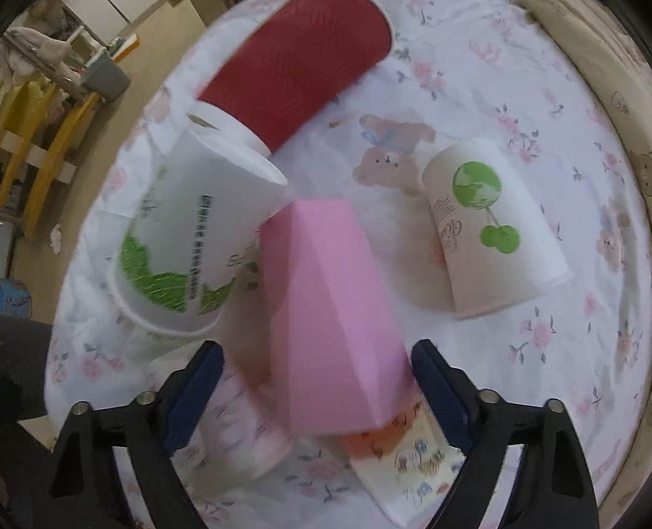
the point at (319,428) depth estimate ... 8 centimeters
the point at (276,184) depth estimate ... 10 centimeters
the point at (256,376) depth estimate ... 14 centimeters
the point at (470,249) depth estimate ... 10 centimeters
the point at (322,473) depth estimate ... 14 centimeters
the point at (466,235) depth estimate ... 11 centimeters
